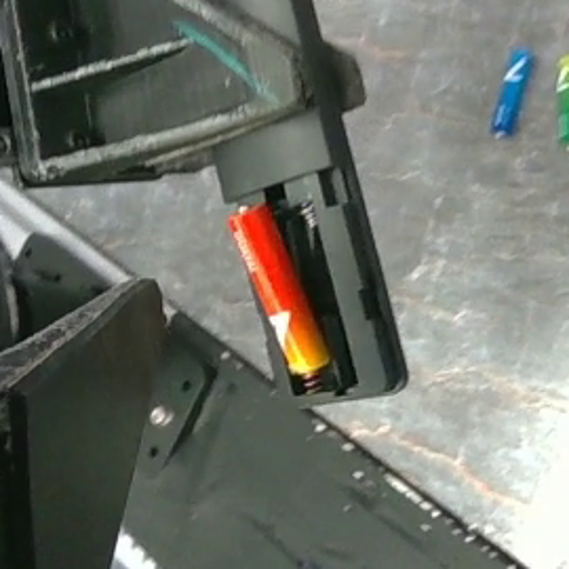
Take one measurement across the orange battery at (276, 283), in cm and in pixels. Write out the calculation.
Real size ≈ 4.6 cm
Edges: (246, 209), (317, 383)
Size in pixels = √((317 − 246)² + (383 − 209)²) = 188 px
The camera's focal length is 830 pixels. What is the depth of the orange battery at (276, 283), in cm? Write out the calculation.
Depth = focal length × real size / size in pixels = 830 × 4.6 / 188 = 20.3 cm
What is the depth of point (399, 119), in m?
0.430
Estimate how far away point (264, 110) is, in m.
0.191
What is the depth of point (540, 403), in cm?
35.2
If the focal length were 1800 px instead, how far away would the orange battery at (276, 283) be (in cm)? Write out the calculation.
Depth = focal length × real size / size in pixels = 1800 × 4.6 / 188 = 44.0 cm
